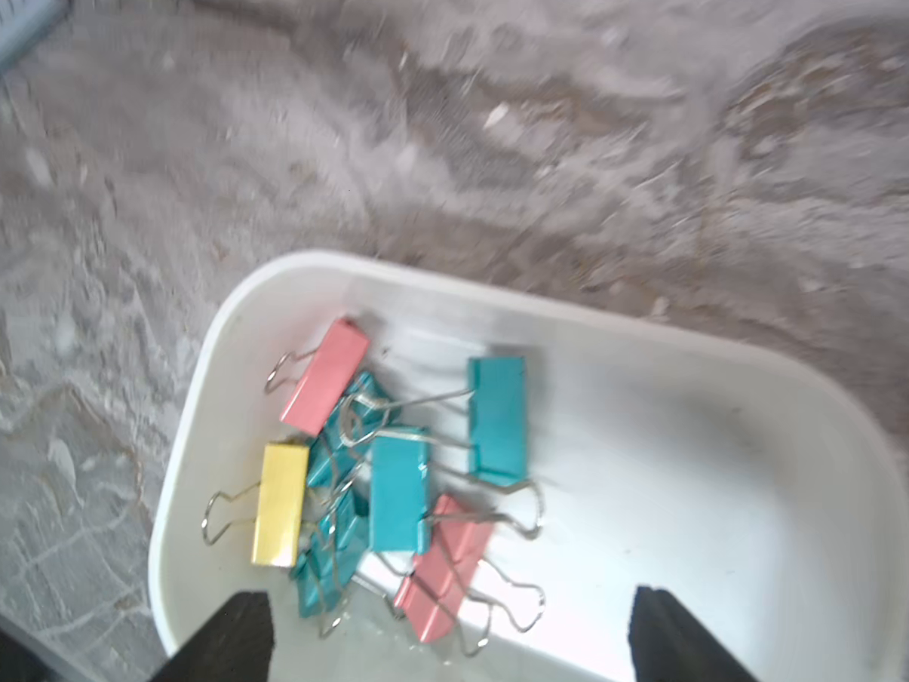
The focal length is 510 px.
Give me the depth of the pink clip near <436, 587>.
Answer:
Approximately 21.7 centimetres.
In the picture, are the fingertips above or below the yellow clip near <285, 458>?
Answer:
Below.
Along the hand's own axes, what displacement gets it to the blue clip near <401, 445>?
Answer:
Left 2.5 centimetres, down 5.5 centimetres, forward 11.5 centimetres.
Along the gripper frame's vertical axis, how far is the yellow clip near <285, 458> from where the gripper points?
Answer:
Down 6.6 centimetres.
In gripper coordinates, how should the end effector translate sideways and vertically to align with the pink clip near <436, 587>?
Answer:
Left 1.0 centimetres, down 10.2 centimetres.
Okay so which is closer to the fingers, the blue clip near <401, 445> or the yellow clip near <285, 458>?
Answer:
The blue clip.
